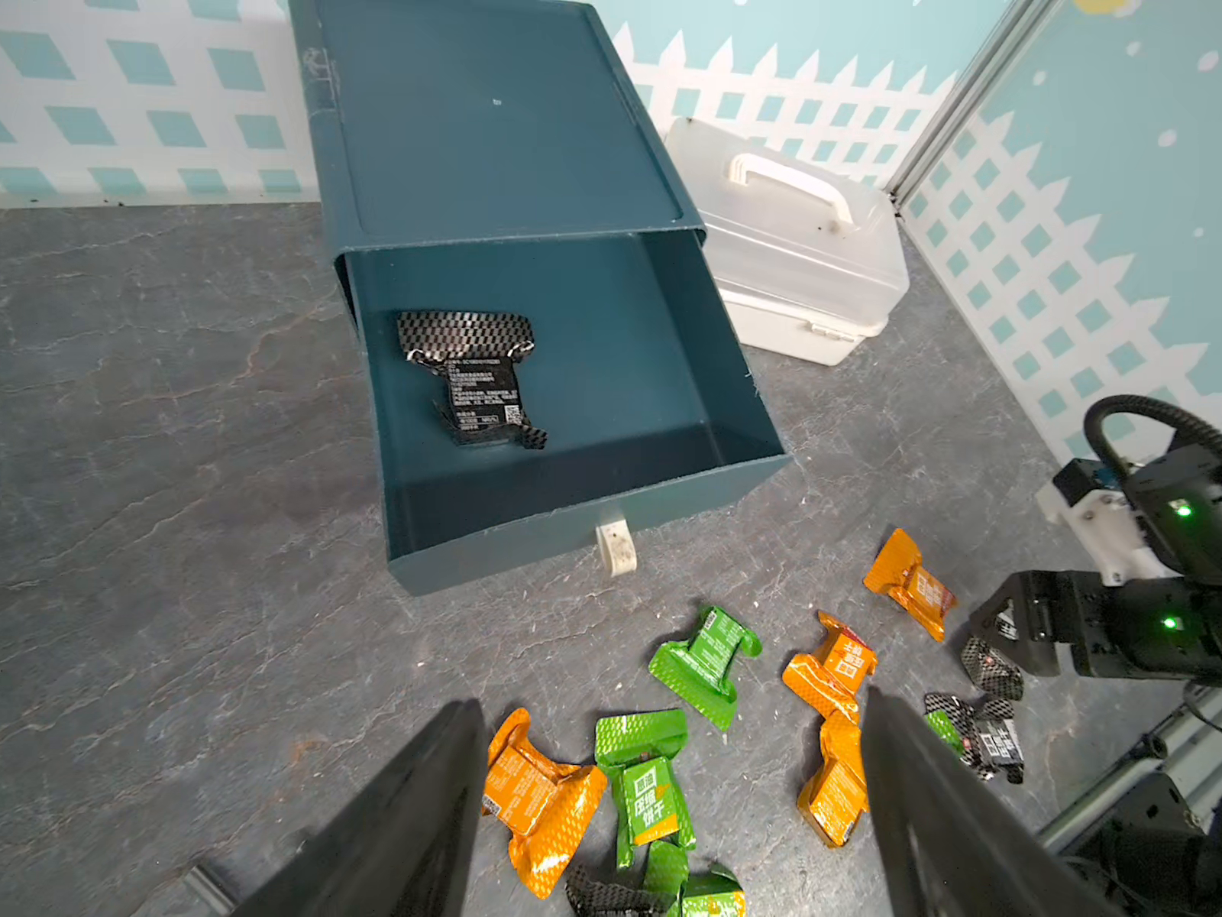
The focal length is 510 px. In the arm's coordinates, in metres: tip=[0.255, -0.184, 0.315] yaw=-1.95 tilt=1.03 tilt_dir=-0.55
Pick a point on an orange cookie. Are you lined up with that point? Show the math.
Orange cookie: at (538, 792)
Where the gripper would land, going straight down: (546, 761)
Gap right in the picture ≈ -0.003 m
Gap up in the picture ≈ -0.016 m
Picture right, in the arm's axes = (cos(yaw), sin(yaw)) = (cos(-1.95), sin(-1.95)) = (-0.370, -0.929)
Picture up, in the arm's axes = (-sin(yaw), cos(yaw)) = (0.929, -0.370)
Move = gap right * picture right + gap up * picture up = -0.003 * (-0.370, -0.929) + (-0.016) * (0.929, -0.370) = (-0.014, 0.009) m
Goal = tip + move = (0.255, -0.184) + (-0.014, 0.009) = (0.241, -0.175) m
Distance to move = sqrt((-0.014)^2 + 0.009^2) = 0.017 m
Lined up (within 0.02 m)? 0.017 < 0.02, so yes
